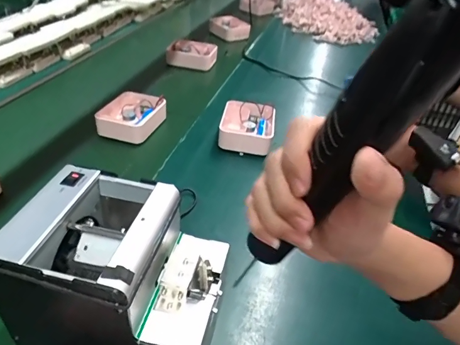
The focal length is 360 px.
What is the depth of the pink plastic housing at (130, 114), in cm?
71.5
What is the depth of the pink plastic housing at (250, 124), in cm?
69.1
